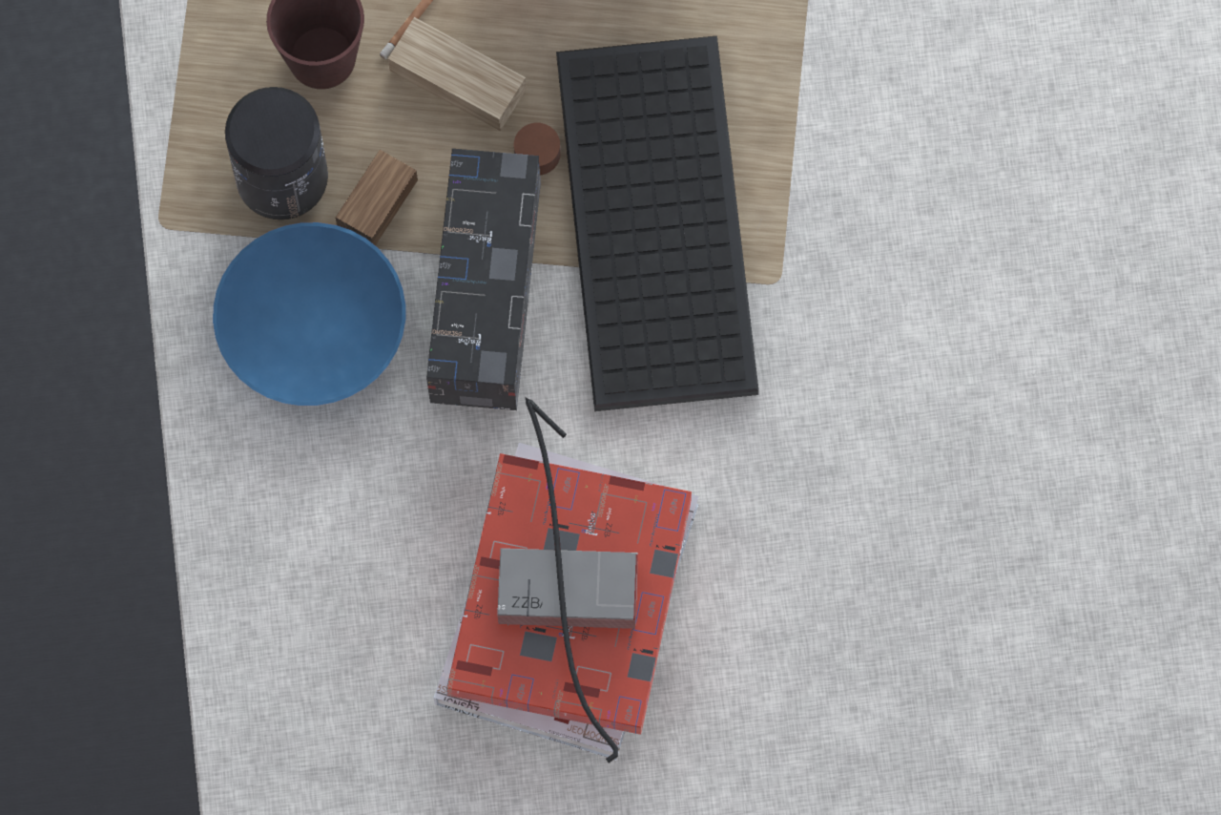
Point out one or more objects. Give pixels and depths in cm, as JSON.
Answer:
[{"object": "can", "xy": [277, 153], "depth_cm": 388.2}]

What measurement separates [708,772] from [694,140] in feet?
1.68

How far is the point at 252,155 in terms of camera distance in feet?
12.74

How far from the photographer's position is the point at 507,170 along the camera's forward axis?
154.44 inches

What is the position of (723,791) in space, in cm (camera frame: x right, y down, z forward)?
(8.7, 29.5, 384.1)

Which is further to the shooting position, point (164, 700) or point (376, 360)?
point (164, 700)

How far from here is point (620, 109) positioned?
3.99 meters

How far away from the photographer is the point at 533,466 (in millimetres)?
3872

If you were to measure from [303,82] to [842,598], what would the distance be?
60.3 centimetres

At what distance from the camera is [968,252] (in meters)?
3.97

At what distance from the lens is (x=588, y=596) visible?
3.81 m

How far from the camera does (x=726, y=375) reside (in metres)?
3.92

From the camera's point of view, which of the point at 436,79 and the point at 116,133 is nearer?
the point at 436,79

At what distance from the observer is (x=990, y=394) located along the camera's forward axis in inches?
154.88

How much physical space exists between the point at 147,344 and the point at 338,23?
85.4 cm

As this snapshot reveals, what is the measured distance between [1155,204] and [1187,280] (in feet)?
0.22

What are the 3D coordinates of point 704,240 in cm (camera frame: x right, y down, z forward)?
(7.4, -13.2, 395.6)
